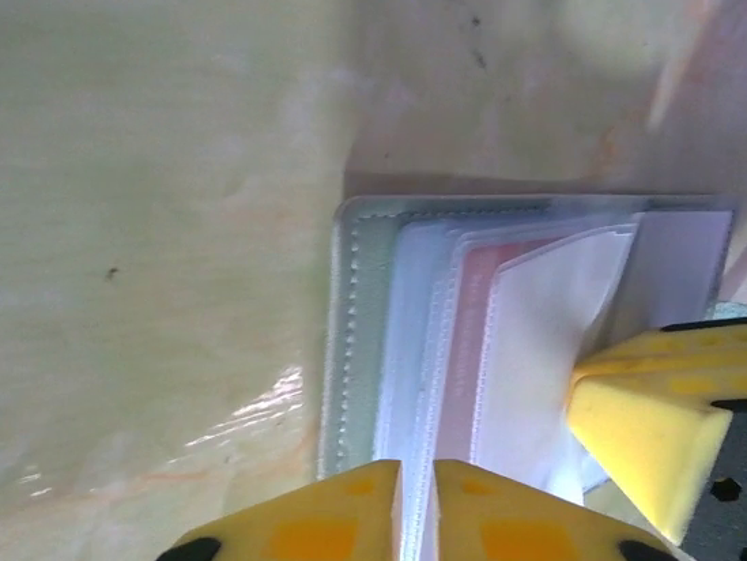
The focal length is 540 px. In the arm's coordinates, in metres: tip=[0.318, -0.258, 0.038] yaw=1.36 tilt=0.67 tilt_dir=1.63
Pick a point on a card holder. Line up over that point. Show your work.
Card holder: pixel (520, 301)
Going straight down, the gripper lands at: (352, 397)
Gap right in the image ≈ 0.040 m
Gap up in the image ≈ 0.016 m
Image right, in the arm's axes = (cos(yaw), sin(yaw)) = (cos(1.36), sin(1.36)) = (0.209, 0.978)
Image up, in the arm's axes = (-sin(yaw), cos(yaw)) = (-0.978, 0.209)
Move = gap right × image right + gap up × image up = 0.040 × (0.209, 0.978) + 0.016 × (-0.978, 0.209) = (-0.007, 0.042) m
Target = tip + move = (0.318, -0.258) + (-0.007, 0.042) = (0.311, -0.216) m
Length of the move = √((-0.007)² + 0.042²) = 0.043 m
Lined up before the move (within 0.02 m)? 0.043 ≥ 0.02, so no
